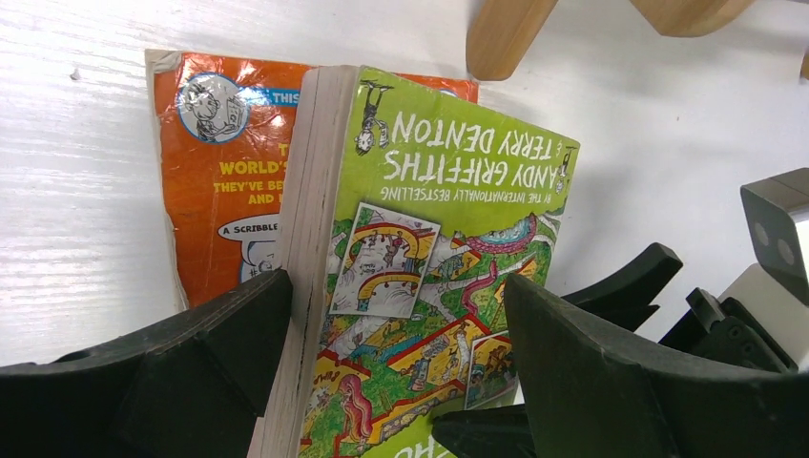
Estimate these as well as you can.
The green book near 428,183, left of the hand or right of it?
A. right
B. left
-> A.
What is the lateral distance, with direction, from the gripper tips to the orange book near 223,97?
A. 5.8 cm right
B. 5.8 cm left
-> B.
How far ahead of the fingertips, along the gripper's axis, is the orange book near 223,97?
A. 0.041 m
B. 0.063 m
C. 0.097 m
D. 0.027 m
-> A.
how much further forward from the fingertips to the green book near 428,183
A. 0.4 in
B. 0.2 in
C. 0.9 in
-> C.
